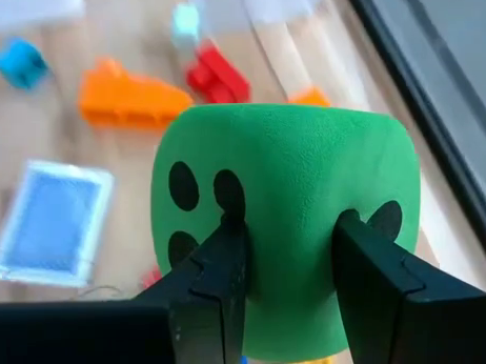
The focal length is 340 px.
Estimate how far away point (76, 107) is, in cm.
31.9
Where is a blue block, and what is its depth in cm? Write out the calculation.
Position in the image: (18, 60)
Edges: (6, 79), (36, 49)
Size in pixels = sqrt((36 - 6)^2 + (79 - 49)^2) = 42 px
Actual size ≈ 3.6 cm
Depth = focal length * actual size / size in pixels = 340 * 3.6 / 42 = 29.1 cm
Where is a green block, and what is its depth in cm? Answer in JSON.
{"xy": [320, 160], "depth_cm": 8.8}
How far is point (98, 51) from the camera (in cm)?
34.6
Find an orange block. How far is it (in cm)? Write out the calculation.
Position in the image: (128, 100)
Edges: (122, 127), (144, 75)
Size in pixels = sqrt((144 - 122)^2 + (127 - 75)^2) = 56 px
Actual size ≈ 5.0 cm
Depth = focal length * actual size / size in pixels = 340 * 5.0 / 56 = 30.4 cm
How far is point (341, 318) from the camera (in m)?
0.089
